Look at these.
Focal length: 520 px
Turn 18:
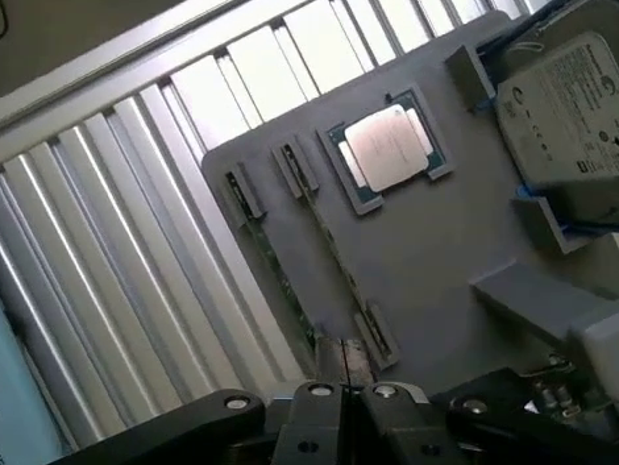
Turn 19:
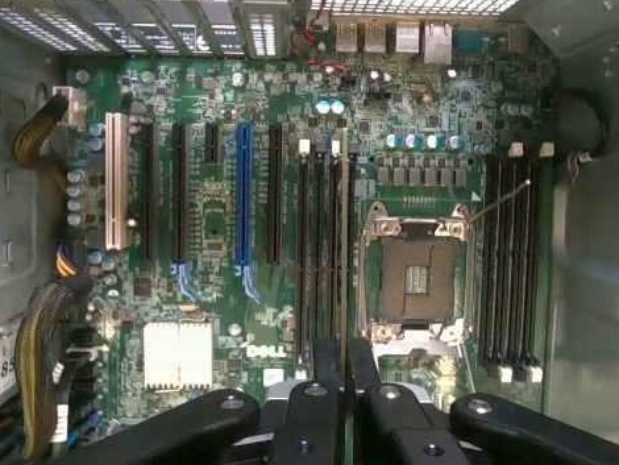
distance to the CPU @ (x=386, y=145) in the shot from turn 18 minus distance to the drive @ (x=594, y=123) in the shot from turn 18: 3.2 inches
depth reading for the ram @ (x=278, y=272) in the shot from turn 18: 12.6 inches
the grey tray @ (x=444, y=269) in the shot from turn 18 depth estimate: 12.6 inches
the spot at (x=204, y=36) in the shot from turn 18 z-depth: 12.5 inches
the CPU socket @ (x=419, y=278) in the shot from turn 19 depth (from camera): 13.8 inches
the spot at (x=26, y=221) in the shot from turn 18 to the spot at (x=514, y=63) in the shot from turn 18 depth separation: 2.9 inches
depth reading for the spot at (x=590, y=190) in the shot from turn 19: 12.5 inches
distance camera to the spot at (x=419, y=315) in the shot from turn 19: 13.9 inches
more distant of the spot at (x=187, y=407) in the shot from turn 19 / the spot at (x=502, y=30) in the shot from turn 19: the spot at (x=502, y=30) in the shot from turn 19
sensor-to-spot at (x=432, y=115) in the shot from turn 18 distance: 12.3 inches
